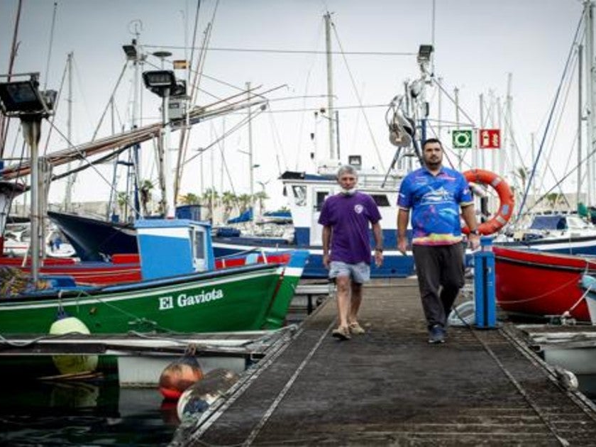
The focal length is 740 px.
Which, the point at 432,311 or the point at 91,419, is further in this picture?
the point at 91,419

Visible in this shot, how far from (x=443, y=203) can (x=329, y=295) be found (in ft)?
23.4

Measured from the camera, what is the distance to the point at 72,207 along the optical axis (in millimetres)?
45065

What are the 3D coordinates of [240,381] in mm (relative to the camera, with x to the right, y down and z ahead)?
(-450, 1247, 5855)

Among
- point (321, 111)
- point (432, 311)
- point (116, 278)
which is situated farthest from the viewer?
point (321, 111)

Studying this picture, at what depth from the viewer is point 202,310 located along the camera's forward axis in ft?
39.3

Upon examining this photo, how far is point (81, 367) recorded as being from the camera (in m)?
11.2

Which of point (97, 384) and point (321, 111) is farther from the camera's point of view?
point (321, 111)

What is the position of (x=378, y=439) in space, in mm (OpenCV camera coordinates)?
(459, 1231, 4181)

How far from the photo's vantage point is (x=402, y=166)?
24230mm

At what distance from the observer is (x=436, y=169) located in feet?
25.0

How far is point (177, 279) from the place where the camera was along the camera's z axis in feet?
38.2

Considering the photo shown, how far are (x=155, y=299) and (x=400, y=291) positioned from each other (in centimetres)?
582

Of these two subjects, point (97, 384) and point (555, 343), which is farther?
point (97, 384)

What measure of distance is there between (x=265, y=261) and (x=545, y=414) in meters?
10.4

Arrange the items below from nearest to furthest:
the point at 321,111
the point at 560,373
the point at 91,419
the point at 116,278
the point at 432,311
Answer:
the point at 560,373
the point at 432,311
the point at 91,419
the point at 116,278
the point at 321,111

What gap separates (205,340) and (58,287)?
151 inches

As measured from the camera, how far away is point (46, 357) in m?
11.1

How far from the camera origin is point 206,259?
43.9 ft

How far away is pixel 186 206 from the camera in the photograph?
21.5 meters

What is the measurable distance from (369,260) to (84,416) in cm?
404

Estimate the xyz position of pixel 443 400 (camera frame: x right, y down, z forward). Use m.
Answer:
(1.01, 1.24, 5.10)

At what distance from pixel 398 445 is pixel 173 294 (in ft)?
26.6
